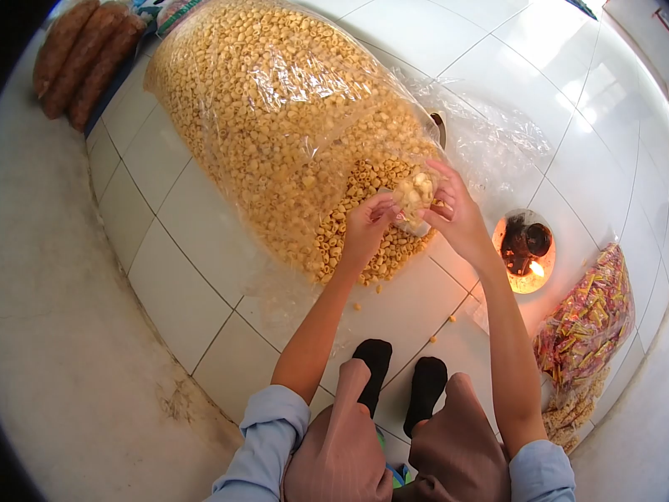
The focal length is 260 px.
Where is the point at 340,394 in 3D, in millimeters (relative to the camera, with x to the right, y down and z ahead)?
(4, 169, 270)

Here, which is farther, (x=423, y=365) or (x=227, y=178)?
(x=423, y=365)

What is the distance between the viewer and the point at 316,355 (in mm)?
318

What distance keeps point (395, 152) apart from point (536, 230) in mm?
352

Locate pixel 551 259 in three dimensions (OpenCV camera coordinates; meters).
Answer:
(0.528, 0.016, 0.461)

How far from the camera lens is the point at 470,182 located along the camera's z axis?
0.457m

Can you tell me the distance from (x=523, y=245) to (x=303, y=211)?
0.461 meters

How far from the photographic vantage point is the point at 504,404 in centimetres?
22.3

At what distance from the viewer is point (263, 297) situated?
0.465m

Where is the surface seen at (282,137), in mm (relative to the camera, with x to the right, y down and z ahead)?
(-96, -203, 424)

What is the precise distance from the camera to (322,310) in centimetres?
32.8

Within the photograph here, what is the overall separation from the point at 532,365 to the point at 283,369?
1.039 feet

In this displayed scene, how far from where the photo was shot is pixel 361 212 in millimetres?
348

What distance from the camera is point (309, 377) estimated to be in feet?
1.003

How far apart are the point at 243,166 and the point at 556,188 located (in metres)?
0.766

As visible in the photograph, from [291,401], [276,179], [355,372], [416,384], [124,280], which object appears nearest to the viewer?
[291,401]

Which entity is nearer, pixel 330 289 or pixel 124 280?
pixel 330 289

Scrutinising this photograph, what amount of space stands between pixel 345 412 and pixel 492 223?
19.54 inches

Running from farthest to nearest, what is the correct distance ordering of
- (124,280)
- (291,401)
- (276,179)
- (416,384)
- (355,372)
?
(124,280)
(416,384)
(276,179)
(355,372)
(291,401)

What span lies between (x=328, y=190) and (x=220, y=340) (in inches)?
18.29

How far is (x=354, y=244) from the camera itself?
0.348m

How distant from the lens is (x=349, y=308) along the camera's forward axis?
1.761 ft

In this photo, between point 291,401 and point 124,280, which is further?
point 124,280
